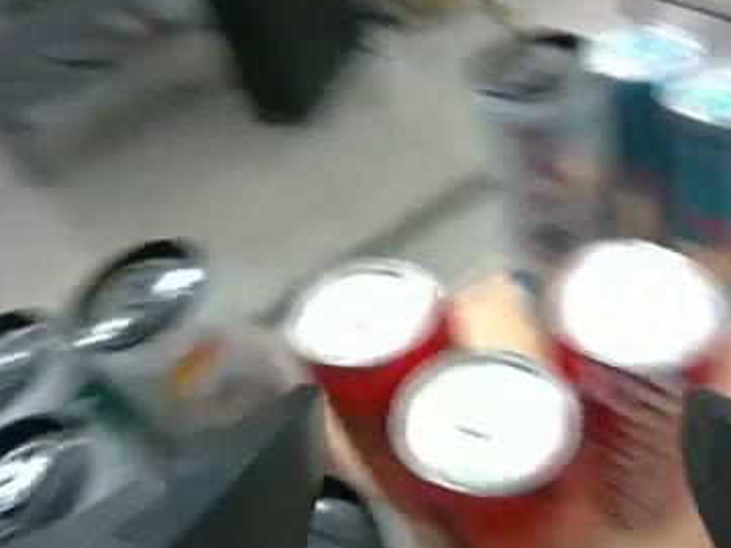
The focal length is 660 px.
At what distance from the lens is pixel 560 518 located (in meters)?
0.197

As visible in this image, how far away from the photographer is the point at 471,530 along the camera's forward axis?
0.193m

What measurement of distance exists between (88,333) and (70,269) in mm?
2140

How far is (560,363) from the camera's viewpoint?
0.219 metres

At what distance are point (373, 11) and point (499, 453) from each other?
2.990 m

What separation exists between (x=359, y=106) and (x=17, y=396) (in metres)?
2.258

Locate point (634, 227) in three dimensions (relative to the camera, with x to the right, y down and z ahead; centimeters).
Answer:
(13.8, -2.4, 32.5)

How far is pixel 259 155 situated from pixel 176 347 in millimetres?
2183

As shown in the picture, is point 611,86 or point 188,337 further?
point 611,86

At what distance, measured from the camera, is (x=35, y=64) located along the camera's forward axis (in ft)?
8.858

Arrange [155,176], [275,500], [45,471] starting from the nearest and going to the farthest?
[275,500] → [45,471] → [155,176]

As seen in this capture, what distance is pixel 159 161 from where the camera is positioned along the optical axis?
8.333 feet

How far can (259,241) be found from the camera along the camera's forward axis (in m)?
2.016

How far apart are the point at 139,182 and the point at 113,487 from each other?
241.4 centimetres

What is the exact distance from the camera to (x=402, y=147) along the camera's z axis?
2129mm

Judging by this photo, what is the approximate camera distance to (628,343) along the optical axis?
20.3 centimetres

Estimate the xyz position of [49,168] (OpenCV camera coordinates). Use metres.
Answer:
(-1.224, -0.411, 2.756)

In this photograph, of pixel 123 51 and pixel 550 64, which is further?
pixel 123 51

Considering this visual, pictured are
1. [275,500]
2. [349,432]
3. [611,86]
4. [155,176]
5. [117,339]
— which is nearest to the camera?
[275,500]

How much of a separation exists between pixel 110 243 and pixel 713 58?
7.203 feet

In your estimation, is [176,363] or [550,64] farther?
[550,64]

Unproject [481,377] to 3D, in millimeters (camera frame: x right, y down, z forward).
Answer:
(39, 34, 214)

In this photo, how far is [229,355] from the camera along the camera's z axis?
0.830 ft
